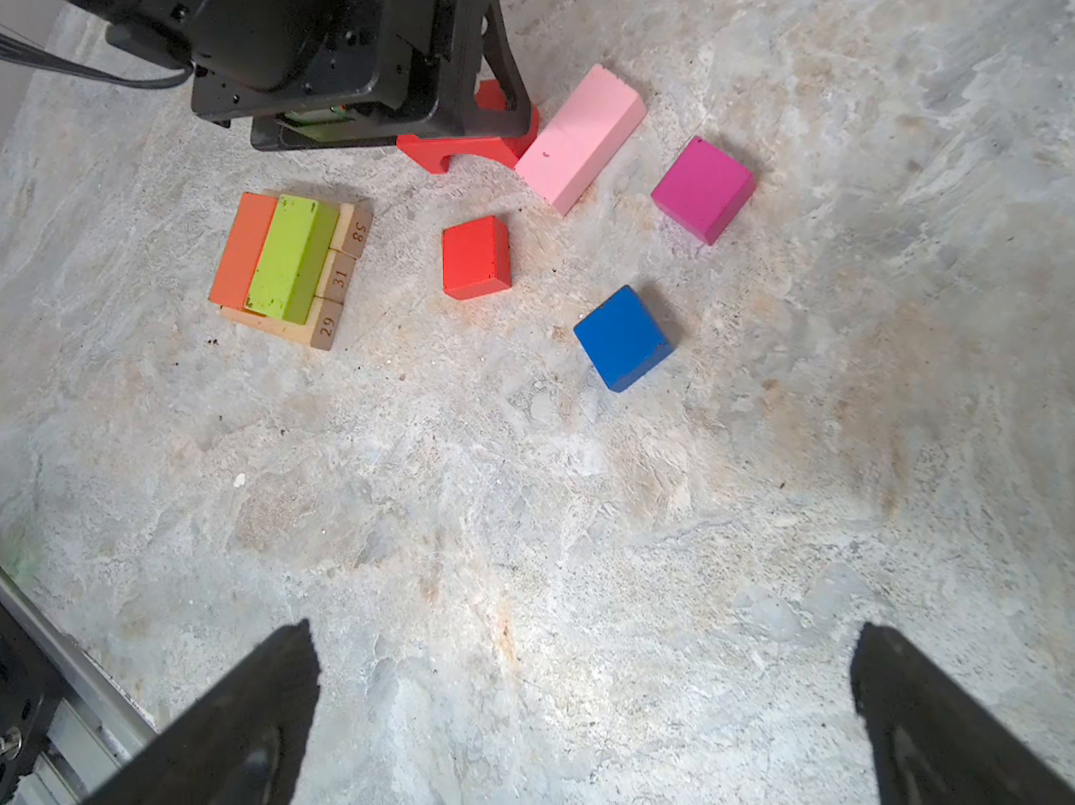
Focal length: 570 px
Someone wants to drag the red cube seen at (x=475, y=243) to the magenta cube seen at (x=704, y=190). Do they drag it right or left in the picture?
right
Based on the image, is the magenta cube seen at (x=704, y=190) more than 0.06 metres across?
no
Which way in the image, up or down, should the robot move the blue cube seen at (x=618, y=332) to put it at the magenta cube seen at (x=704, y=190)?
up
